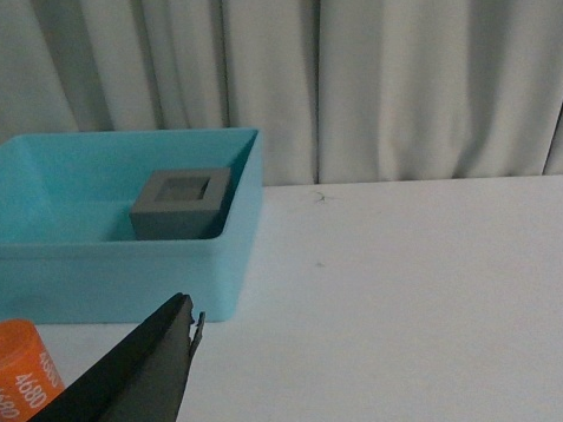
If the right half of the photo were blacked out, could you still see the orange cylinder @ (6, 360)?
yes
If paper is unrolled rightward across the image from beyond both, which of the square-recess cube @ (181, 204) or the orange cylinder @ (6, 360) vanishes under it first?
the orange cylinder
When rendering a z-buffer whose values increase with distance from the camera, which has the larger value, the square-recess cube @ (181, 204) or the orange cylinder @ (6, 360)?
the square-recess cube
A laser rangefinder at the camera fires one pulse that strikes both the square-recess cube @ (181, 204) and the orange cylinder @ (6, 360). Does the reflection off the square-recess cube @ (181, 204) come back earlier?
no
